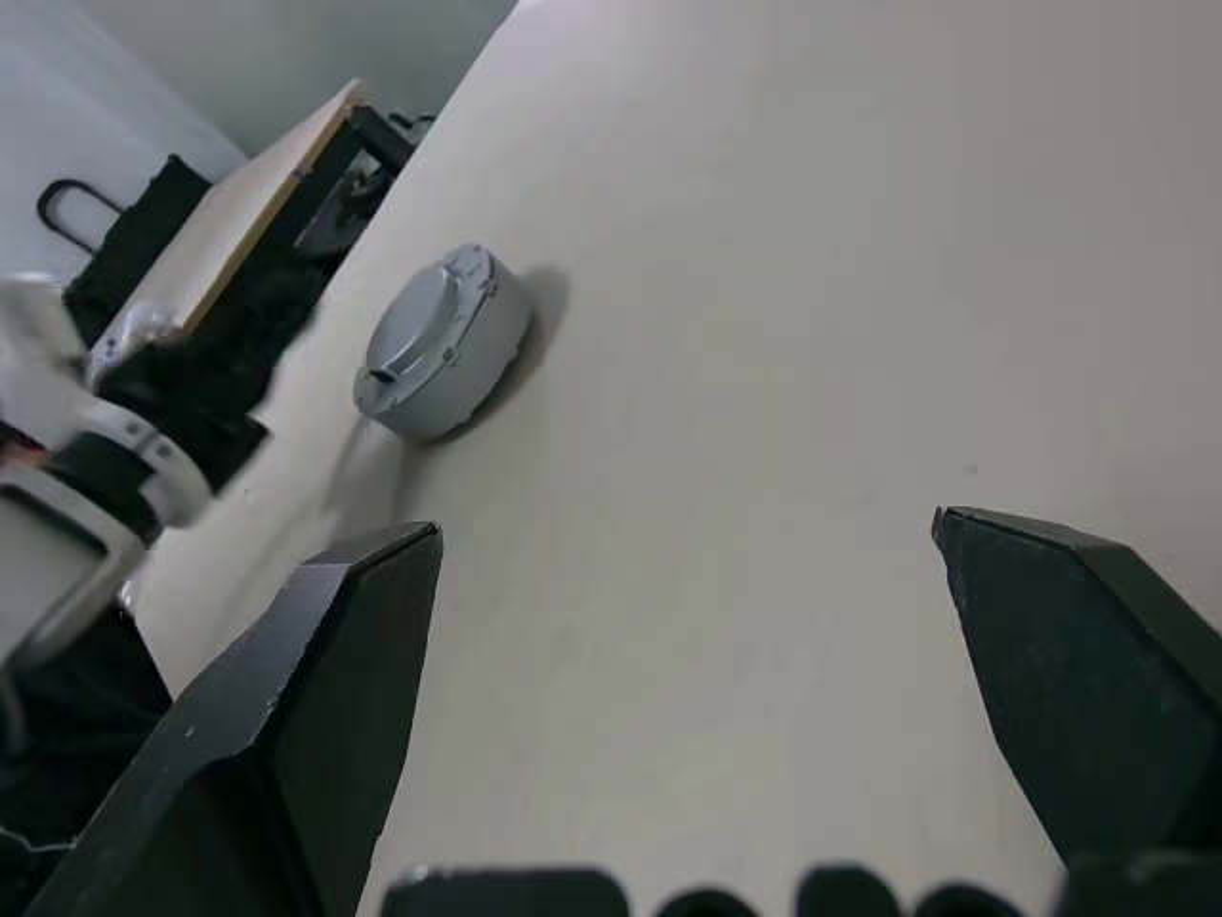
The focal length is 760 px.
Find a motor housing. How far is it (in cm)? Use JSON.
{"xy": [463, 379], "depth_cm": 29.7}
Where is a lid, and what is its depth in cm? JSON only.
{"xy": [434, 329], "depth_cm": 29.7}
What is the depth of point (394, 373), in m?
0.30
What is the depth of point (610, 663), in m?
0.19
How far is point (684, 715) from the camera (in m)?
0.17
